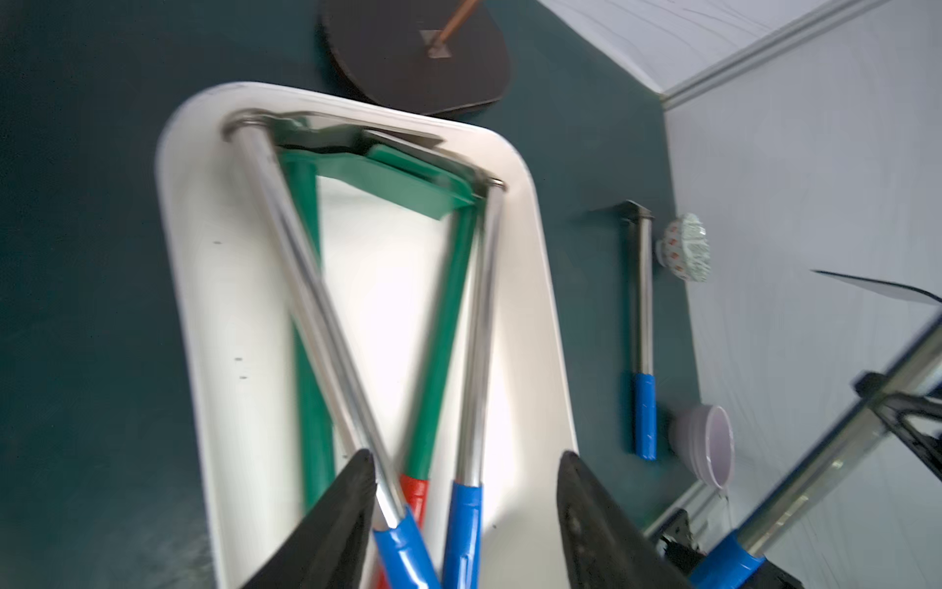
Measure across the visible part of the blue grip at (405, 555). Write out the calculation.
Physical span ≈ 2.6 cm
Edges: (382, 564), (425, 548)
Apparent span = sqrt((425 - 382)^2 + (564 - 548)^2) = 46 px
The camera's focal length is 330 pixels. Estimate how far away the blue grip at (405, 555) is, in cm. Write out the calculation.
Depth = focal length * physical span / apparent span = 330 * 2.6 / 46 = 18.7 cm
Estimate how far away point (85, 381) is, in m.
0.173
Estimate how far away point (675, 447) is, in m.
0.535
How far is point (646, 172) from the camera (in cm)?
62.3
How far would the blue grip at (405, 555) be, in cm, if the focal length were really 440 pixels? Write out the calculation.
Depth = focal length * physical span / apparent span = 440 * 2.6 / 46 = 24.9 cm
